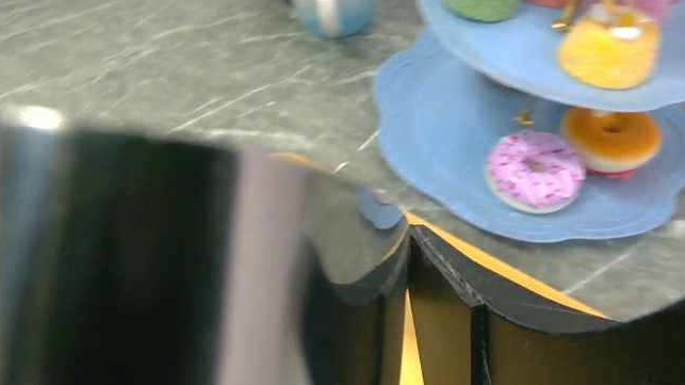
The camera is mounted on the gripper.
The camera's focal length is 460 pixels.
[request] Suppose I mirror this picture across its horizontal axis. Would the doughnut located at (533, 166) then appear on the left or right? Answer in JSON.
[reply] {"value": "right"}
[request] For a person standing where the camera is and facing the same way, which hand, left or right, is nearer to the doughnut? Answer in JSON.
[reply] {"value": "right"}
